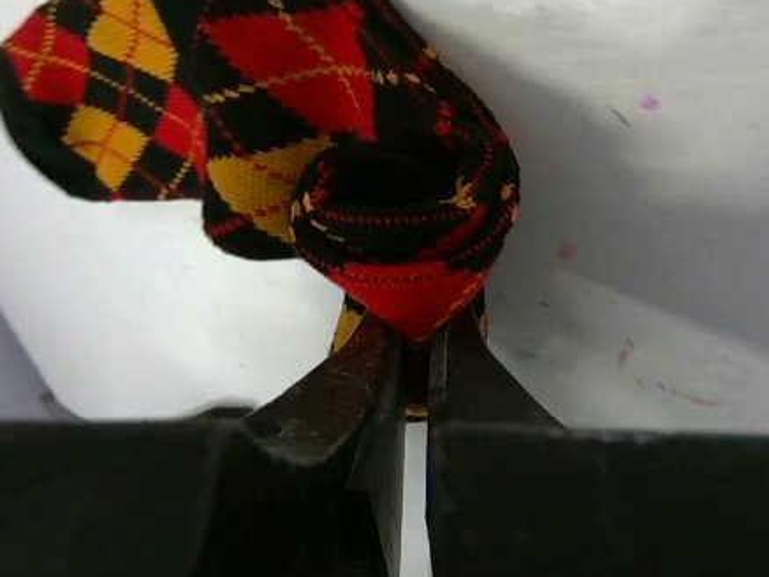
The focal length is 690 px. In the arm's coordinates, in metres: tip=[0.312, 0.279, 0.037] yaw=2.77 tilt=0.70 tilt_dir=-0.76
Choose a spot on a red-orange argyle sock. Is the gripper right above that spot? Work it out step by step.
Red-orange argyle sock: pixel (234, 71)
Spot straight below the gripper: (493, 245)
Gap right in the image ≈ -0.054 m
Gap up in the image ≈ 0.039 m
Image right, in the arm's axes = (cos(yaw), sin(yaw)) = (cos(2.77), sin(2.77)) = (-0.932, 0.363)
Image up, in the arm's axes = (-sin(yaw), cos(yaw)) = (-0.363, -0.932)
Move = gap right · image right + gap up · image up = -0.054 · (-0.932, 0.363) + 0.039 · (-0.363, -0.932) = (0.036, -0.056) m
Goal = tip + move = (0.312, 0.279) + (0.036, -0.056) = (0.348, 0.223) m
Length of the move = √(0.036² + (-0.056)²) = 0.067 m
Lined up (within 0.02 m)? 0.067 ≥ 0.02, so no
